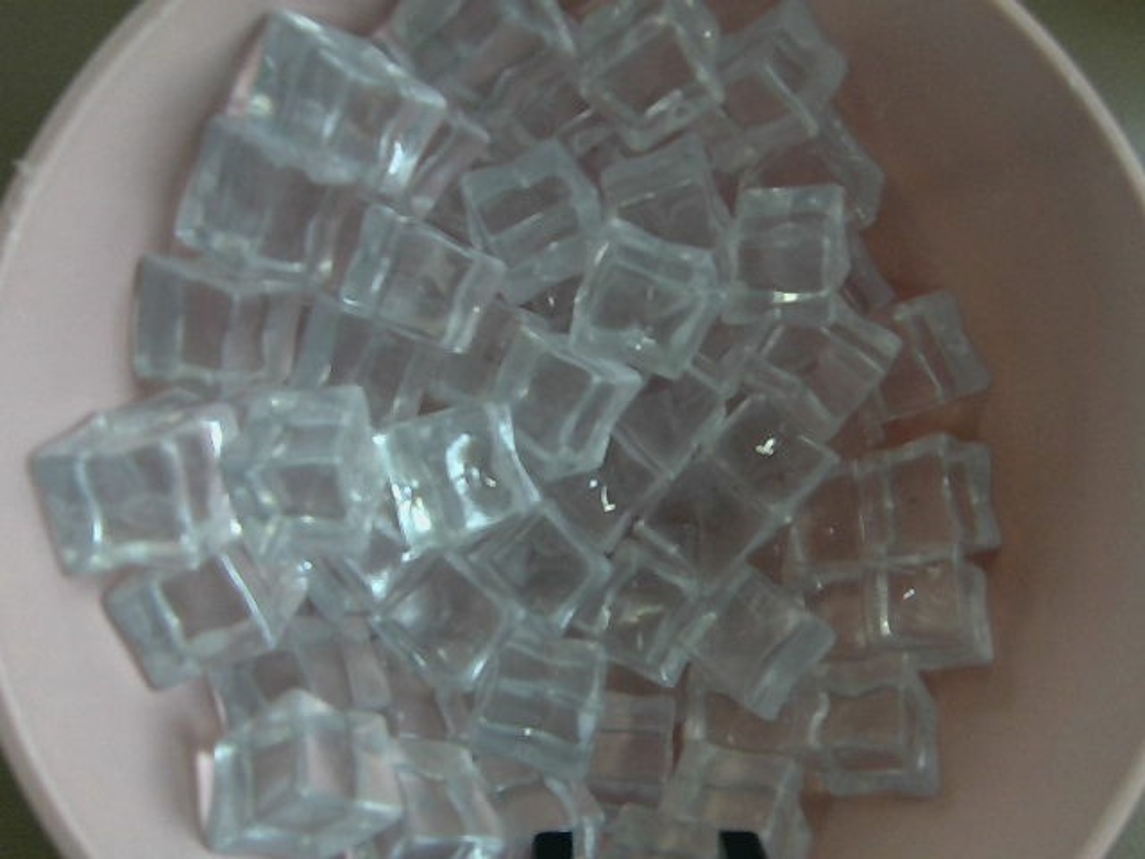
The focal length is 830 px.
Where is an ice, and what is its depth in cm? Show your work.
Position in the image: (650, 299)
Edge pixels: (584, 280), (709, 323)
Span in the image = √((709 - 584)² + (323 - 280)²) = 132 px
Physical span ≈ 2.8 cm
Depth = focal length · physical span / span in the image = 830 · 2.8 / 132 = 17.6 cm
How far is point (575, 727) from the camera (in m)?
0.167
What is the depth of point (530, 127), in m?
0.165
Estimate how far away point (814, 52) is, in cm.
16.4
